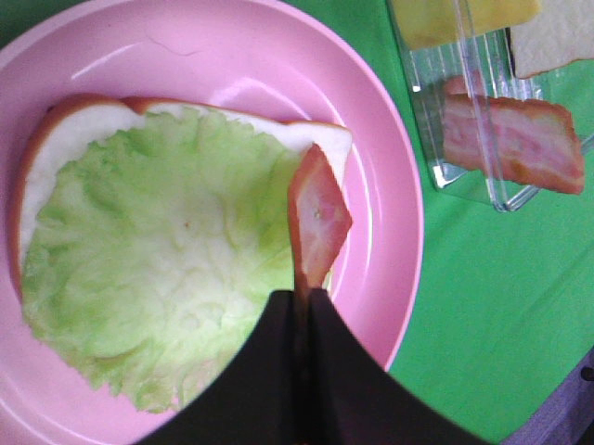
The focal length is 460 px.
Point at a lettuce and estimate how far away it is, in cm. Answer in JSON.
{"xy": [160, 250], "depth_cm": 16.4}
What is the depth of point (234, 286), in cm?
18.2
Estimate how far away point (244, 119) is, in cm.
17.9
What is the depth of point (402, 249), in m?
0.241
